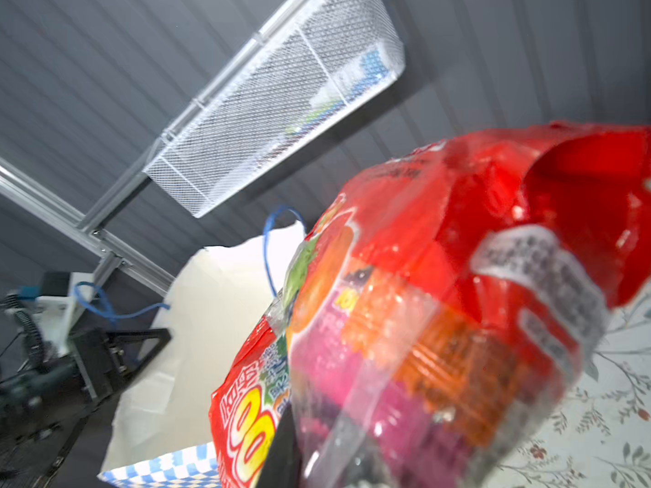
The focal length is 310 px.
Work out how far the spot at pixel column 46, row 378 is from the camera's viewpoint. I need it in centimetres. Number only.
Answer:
28.3
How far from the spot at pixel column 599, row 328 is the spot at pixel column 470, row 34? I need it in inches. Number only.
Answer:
18.0
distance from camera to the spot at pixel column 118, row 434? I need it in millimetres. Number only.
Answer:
318
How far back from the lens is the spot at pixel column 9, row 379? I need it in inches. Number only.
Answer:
10.8
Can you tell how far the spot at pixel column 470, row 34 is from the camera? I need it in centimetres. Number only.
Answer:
40.8
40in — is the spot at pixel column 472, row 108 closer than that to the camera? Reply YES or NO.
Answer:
YES
